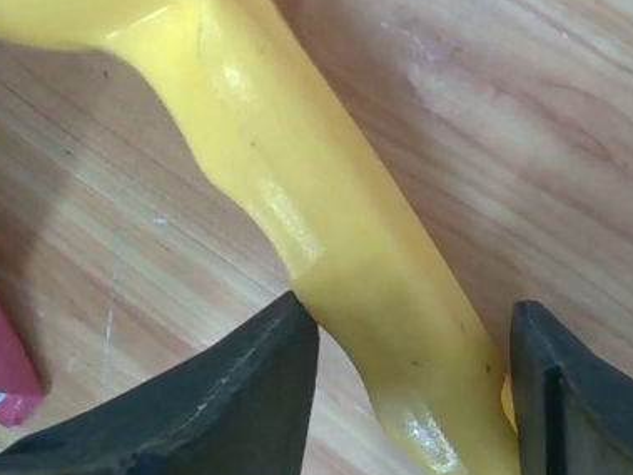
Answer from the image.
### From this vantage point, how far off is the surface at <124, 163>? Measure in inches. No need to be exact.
Approximately 7 inches.

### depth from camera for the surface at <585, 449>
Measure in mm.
Approximately 72 millimetres.

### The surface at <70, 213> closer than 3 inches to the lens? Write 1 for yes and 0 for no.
0

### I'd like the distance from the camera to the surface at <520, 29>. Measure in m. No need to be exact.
Approximately 0.14 metres.

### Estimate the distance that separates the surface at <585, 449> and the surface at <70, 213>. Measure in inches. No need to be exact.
Approximately 6 inches.

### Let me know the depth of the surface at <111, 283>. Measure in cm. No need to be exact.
Approximately 19 centimetres.

